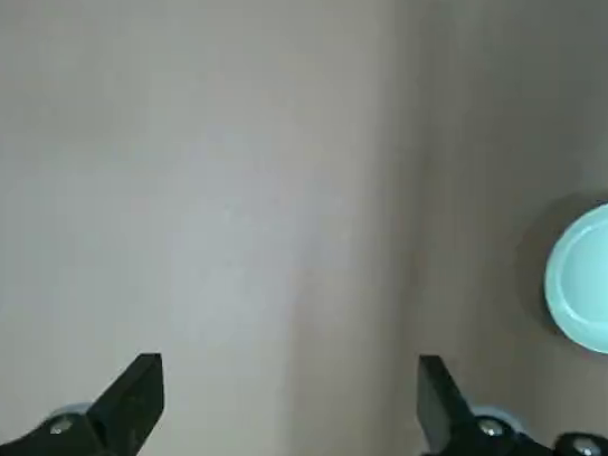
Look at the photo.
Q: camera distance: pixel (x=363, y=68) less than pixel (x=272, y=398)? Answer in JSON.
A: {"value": true}
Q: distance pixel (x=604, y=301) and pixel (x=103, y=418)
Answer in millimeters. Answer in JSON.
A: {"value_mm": 617}
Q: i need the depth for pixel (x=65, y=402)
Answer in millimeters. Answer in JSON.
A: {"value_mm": 620}
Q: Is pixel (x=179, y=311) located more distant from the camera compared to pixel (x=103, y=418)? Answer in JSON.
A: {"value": true}
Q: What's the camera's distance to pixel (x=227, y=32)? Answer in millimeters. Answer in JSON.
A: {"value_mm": 521}
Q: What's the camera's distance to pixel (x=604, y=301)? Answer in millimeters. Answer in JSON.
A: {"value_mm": 544}
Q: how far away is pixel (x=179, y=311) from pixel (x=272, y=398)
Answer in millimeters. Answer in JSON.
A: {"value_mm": 176}
